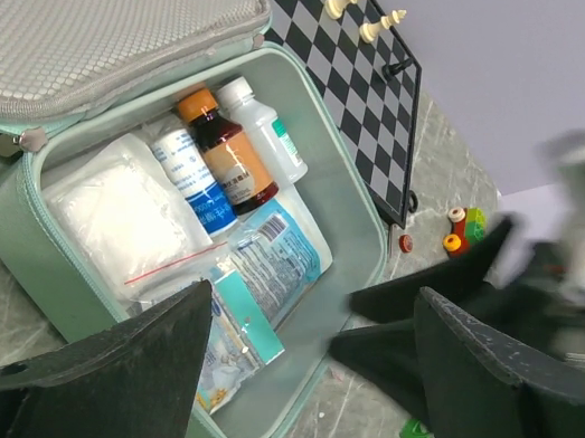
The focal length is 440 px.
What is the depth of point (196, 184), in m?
0.328
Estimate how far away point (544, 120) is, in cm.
81.2
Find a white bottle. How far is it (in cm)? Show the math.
Pixel: (265, 129)
Edges: (229, 83), (299, 178)
Size in the image = √((299 − 229)² + (178 − 83)²) = 118 px
Physical size ≈ 9.9 cm
Distance from the camera = focal length × physical size / size in the image = 440 × 9.9 / 118 = 36.9 cm
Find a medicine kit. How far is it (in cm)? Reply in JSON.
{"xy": [78, 69], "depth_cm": 21.8}
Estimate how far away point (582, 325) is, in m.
0.206
